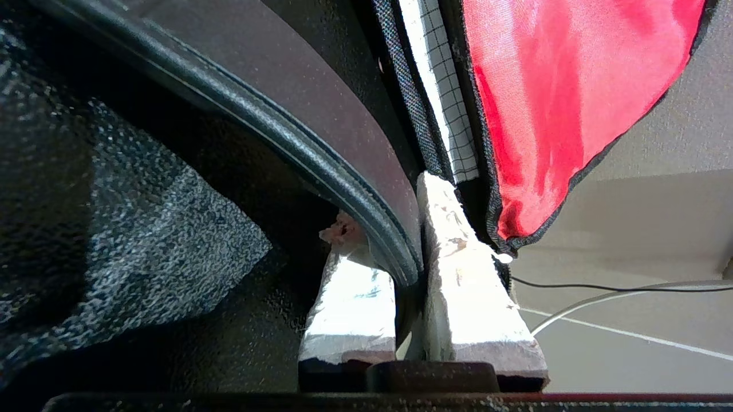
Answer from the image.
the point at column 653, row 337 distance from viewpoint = 577 mm
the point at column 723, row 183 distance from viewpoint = 328 mm
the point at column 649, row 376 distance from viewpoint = 537 mm
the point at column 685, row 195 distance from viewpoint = 361 mm
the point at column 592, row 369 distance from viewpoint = 575 mm
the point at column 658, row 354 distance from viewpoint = 546 mm
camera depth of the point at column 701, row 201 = 356 mm
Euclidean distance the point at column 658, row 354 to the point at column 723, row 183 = 347 mm
